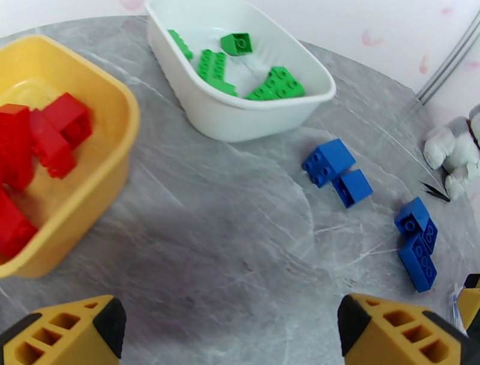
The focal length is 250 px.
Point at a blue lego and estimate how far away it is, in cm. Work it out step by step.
Pixel: (330, 158)
Opposite edges: (316, 146), (337, 176)
Size in the image = sqrt((337 - 316)^2 + (176 - 146)^2) = 37 px
Actual size ≈ 3.4 cm
Distance from the camera = focal length * actual size / size in the image = 250 * 3.4 / 37 = 23.0 cm
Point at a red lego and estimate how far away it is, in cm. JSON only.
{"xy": [67, 114], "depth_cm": 16.4}
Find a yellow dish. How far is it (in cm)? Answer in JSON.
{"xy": [41, 70], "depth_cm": 19.4}
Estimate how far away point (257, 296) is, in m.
0.18
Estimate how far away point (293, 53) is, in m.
0.27
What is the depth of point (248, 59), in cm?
31.6
